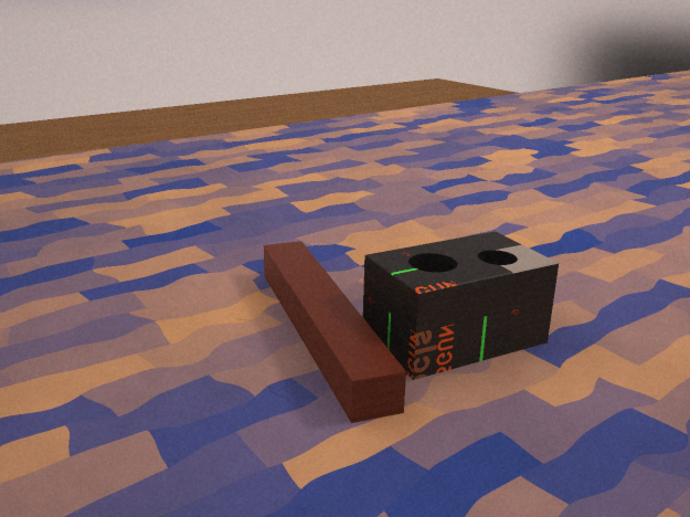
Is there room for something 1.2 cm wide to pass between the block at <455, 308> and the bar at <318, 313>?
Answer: No
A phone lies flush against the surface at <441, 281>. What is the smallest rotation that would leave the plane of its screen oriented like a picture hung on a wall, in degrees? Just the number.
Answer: 89
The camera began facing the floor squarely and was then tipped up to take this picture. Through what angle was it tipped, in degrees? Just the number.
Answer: 67
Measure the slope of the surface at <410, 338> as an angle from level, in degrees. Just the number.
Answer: 90
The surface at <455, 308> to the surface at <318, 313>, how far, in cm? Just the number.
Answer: 5.9
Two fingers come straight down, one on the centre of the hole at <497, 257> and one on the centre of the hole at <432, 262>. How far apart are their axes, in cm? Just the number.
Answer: 3.0
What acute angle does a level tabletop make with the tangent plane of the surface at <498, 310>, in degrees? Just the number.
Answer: 90
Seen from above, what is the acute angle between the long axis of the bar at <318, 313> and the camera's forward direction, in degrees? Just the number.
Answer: 20
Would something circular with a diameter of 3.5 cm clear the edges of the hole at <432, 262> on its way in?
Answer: No
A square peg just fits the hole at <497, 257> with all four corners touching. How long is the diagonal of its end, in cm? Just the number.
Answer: 1.7
